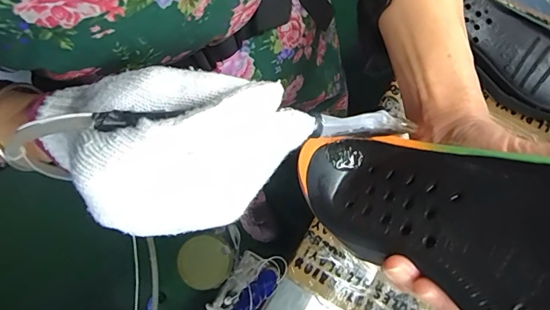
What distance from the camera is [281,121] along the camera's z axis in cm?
20.0

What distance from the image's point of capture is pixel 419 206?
0.224 meters

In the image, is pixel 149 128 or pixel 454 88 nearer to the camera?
pixel 149 128

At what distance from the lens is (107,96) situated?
20.4 cm

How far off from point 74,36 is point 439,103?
8.63 inches

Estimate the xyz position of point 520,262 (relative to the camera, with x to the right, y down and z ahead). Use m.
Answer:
(0.107, 0.046, 0.174)

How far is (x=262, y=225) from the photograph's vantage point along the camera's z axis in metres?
1.239

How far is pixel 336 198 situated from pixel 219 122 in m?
0.114

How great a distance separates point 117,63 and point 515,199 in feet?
0.762

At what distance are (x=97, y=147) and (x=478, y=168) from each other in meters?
0.189

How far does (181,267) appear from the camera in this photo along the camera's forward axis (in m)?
0.575

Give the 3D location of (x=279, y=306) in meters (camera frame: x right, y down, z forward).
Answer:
(0.007, 0.194, 0.525)

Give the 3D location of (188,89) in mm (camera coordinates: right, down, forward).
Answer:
(-44, -34, 202)

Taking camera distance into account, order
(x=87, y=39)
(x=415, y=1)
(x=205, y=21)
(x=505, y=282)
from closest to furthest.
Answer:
(x=505, y=282) < (x=87, y=39) < (x=205, y=21) < (x=415, y=1)

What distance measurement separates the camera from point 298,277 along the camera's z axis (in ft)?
1.759

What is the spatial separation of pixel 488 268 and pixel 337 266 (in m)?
0.372

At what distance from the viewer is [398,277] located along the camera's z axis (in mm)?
197

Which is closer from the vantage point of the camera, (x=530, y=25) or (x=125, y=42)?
(x=125, y=42)

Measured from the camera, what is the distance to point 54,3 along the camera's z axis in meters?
0.180

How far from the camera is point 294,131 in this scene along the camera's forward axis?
20.4cm

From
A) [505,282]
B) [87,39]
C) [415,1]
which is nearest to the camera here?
[505,282]

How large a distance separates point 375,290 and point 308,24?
0.351m

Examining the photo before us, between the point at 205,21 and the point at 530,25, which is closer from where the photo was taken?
the point at 205,21
